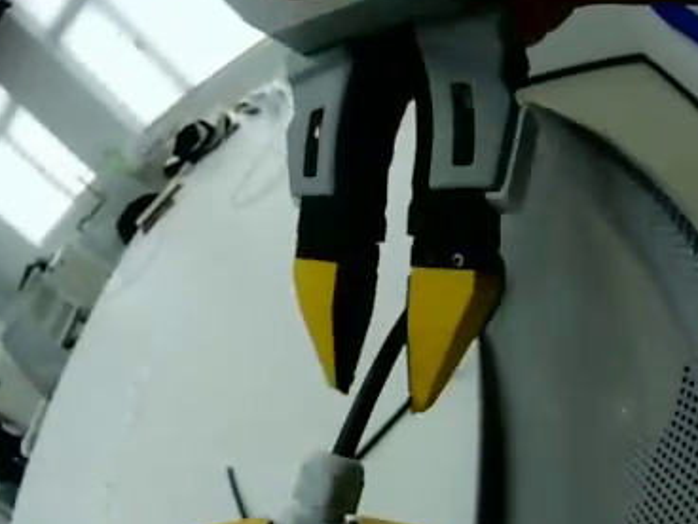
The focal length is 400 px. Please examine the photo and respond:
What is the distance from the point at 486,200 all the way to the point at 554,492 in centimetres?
25.8

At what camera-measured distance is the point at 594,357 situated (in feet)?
0.95

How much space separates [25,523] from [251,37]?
2491mm

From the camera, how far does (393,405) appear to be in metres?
0.37

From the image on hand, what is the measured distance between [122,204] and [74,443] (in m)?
1.23

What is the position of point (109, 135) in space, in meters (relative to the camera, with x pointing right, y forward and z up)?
(-1.741, 2.526, 1.036)

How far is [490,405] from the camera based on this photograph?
0.32m

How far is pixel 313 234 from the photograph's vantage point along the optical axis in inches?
5.32

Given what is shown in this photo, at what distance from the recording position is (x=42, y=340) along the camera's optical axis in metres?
1.13

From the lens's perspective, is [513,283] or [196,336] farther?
[196,336]

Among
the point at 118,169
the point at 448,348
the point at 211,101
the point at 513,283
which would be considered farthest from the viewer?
the point at 118,169

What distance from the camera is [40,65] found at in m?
2.06

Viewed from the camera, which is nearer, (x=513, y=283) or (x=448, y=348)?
(x=448, y=348)

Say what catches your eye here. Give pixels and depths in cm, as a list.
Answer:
- white gland (321, 494): 9.6 cm

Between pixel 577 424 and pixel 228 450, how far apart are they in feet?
1.28

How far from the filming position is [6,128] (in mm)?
2370

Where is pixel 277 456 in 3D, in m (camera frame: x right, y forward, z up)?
(-0.076, 0.394, -0.211)

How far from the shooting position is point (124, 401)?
2.125ft
